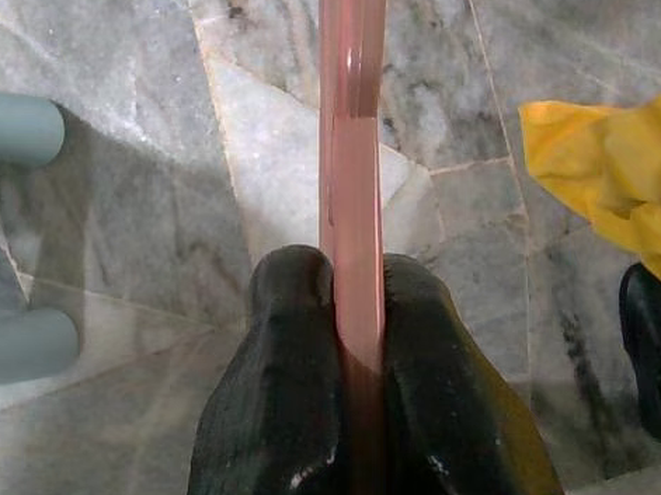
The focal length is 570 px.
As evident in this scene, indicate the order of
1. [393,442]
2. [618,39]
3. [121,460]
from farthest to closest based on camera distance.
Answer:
[121,460] > [618,39] > [393,442]

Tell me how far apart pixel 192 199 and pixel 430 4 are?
372mm

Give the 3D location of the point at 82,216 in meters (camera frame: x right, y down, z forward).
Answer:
(-0.328, -0.040, 0.726)

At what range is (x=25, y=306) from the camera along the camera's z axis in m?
0.742

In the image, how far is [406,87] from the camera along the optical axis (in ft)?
2.200

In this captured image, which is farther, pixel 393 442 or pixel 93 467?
pixel 93 467

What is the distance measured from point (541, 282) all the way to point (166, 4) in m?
0.573

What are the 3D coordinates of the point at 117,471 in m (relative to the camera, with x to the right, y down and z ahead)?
(-0.285, 0.299, 0.737)

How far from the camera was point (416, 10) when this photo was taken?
0.666 m

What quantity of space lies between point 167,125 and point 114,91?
8.6 cm

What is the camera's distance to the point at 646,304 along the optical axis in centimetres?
63.6

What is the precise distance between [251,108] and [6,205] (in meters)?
0.363

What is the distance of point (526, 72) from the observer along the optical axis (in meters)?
0.657

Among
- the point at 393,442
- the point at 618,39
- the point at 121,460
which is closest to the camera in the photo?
the point at 393,442

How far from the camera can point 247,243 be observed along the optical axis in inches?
27.50

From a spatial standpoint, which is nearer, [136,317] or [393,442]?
[393,442]

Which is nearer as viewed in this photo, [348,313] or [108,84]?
[348,313]

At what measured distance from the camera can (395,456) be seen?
0.061 meters

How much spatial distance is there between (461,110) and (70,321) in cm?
56.0

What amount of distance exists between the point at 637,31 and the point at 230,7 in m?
0.477

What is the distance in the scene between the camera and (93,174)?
0.721 metres

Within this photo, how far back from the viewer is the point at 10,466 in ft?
2.484

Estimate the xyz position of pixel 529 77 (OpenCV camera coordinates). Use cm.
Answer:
(22.9, -19.7, 65.7)
